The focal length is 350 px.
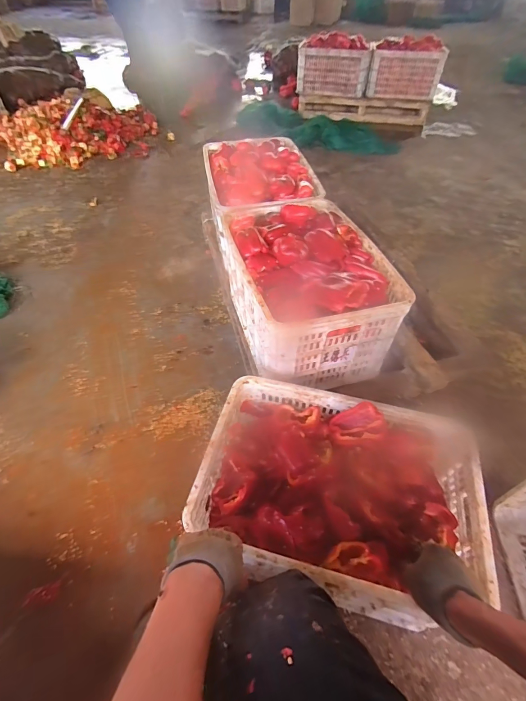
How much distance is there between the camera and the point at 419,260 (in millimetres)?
1634

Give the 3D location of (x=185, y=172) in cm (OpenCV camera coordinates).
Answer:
(-47.0, -108.7, 212.6)

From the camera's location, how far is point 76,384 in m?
1.134

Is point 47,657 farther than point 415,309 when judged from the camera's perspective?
No

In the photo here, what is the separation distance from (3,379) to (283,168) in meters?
1.182

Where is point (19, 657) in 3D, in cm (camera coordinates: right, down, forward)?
(-49.9, 62.8, 71.5)

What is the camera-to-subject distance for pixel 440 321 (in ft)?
3.880

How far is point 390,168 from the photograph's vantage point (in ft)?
6.736

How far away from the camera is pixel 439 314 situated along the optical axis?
1.189m

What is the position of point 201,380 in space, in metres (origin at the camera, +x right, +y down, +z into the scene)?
(-0.203, 0.101, 1.155)

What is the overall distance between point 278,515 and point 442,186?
6.746 feet

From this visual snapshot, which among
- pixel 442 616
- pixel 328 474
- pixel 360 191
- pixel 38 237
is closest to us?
pixel 442 616

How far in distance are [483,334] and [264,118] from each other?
2147 millimetres

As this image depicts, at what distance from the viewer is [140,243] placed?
1645 mm

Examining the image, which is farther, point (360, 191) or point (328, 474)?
point (360, 191)

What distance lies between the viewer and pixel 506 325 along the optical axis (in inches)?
51.10

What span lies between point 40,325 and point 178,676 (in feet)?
4.336

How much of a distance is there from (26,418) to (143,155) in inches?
75.80

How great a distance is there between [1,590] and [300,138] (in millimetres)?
2620

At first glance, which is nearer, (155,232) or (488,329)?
(488,329)

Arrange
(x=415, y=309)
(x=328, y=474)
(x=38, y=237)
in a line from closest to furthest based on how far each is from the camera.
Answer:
(x=328, y=474) < (x=415, y=309) < (x=38, y=237)

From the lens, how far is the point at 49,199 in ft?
6.256

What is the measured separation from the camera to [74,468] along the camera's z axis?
0.964 metres
